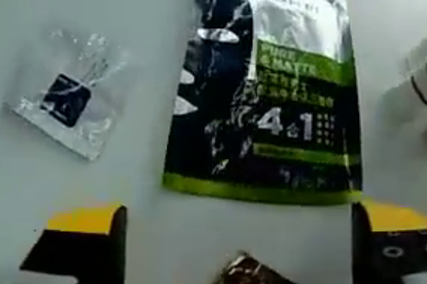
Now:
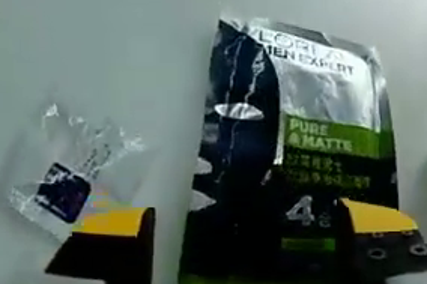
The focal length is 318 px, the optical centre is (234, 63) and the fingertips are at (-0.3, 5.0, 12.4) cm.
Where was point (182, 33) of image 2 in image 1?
out of view
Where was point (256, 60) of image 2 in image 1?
out of view
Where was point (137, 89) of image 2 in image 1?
[131, 15]
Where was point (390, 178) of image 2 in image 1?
[353, 105]
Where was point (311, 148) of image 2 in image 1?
[280, 68]
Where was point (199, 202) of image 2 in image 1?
[182, 107]
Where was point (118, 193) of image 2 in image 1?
[112, 97]
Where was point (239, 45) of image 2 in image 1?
out of view
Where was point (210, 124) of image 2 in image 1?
[192, 44]
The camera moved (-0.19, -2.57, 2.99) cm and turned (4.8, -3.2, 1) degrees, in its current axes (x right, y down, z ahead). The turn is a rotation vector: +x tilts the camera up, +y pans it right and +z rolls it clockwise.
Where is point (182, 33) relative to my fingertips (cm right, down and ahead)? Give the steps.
Same point in image 1: out of view, so can't triangulate
Estimated depth ≈ 18.2 cm
Right of the camera = (x − centre x) × depth / focal length = (182 − 234) × 18.2 / 318 = -3.0 cm
Down from the camera = (y − centre y) × depth / focal length = (33 − 63) × 18.2 / 318 = -1.7 cm
From the fingertips = (right, down, depth) − fingertips = (-3.0, -1.7, 18.2) − (-0.3, 5.0, 12.4) = (-2.7, -6.7, 5.8) cm
Between the fingers? no
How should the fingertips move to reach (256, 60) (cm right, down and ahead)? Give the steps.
Same point in image 1: out of view, so can't triangulate
Estimated depth ≈ 18.1 cm
Right of the camera = (x − centre x) × depth / focal length = (256 − 234) × 18.1 / 318 = 1.3 cm
Down from the camera = (y − centre y) × depth / focal length = (60 − 63) × 18.1 / 318 = -0.2 cm
From the fingertips = (right, down, depth) − fingertips = (1.3, -0.2, 18.1) − (-0.3, 5.0, 12.4) = (1.6, -5.2, 5.7) cm
Between the fingers? no
